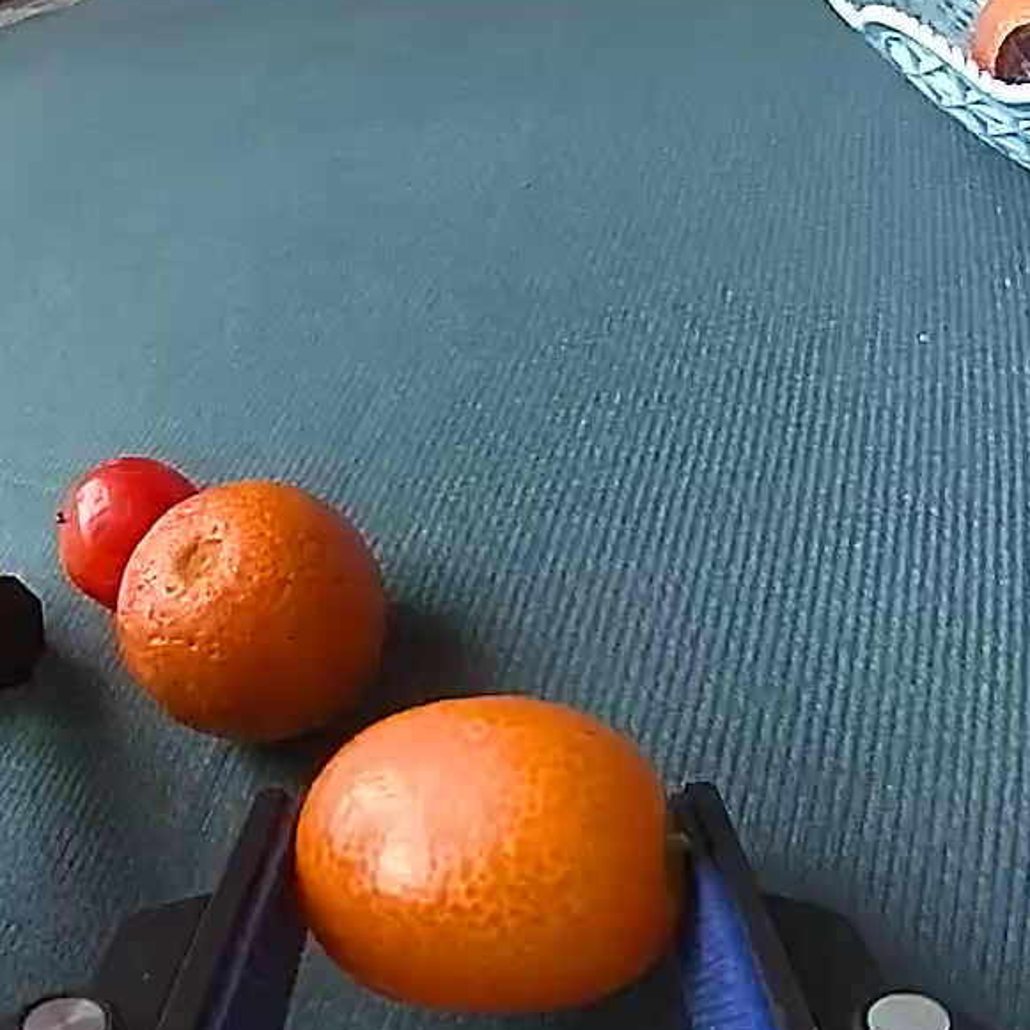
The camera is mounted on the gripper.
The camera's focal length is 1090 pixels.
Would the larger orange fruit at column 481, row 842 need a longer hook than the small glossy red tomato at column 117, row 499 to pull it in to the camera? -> no
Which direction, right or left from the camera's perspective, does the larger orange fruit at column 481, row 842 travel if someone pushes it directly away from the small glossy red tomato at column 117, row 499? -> right
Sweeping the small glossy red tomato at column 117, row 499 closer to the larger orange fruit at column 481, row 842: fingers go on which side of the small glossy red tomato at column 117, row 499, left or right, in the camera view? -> left
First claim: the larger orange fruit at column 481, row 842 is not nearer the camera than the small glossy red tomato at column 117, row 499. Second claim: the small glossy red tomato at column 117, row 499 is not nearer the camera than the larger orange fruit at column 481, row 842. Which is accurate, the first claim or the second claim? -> the second claim
